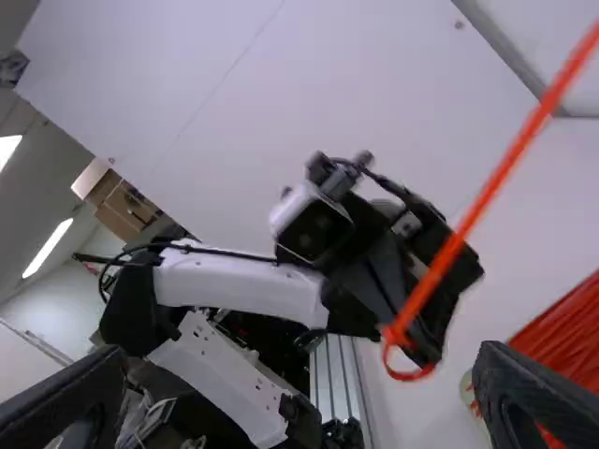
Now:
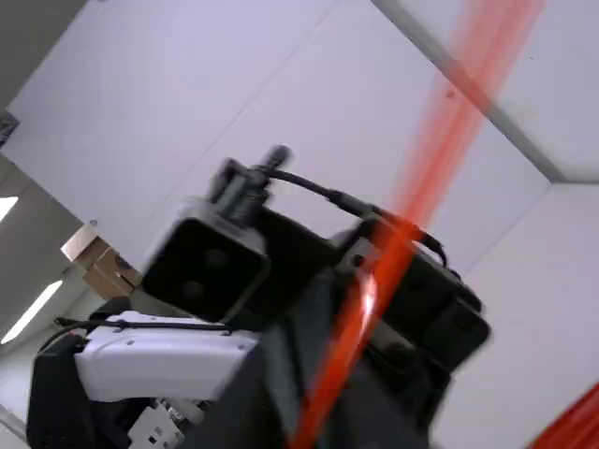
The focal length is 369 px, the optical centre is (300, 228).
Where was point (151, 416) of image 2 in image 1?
[192, 318]
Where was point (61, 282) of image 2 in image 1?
[72, 219]
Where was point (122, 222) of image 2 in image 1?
[138, 159]
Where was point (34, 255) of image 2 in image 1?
[44, 194]
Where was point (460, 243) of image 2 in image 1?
[460, 178]
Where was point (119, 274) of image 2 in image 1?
[130, 211]
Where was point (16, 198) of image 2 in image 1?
[20, 137]
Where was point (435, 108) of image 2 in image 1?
[443, 42]
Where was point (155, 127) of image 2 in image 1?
[164, 64]
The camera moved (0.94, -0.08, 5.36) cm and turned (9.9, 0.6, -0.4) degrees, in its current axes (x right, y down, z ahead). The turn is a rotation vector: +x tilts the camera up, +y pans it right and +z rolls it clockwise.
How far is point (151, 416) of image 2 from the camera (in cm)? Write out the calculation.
Same point in image 1: (192, 318)
Lens distortion: small
Corrected for the turn = (192, 318) rotated by (-9.9, -0.6, 0.4) degrees = (180, 389)
Parallax in x = 180 - 151 = 29 px
Pixels from centre = 180 - 300 = -120 px
Depth = (focal length * move right - pixels from centre * move ahead) / parallax = (369 * 0.94 - (-120) * 5.36) / 29 = (346.86 - (-643.2)) / 29 = 990.06 / 29 = 34.1 cm
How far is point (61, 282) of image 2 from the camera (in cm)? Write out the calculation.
Same point in image 1: (72, 219)
Lens distortion: small
Corrected for the turn = (72, 219) rotated by (-9.9, -0.6, 0.4) degrees = (64, 282)
Parallax in x = 64 - 61 = 3 px, too small to triangulate
Depth ≈ 396.8 cm
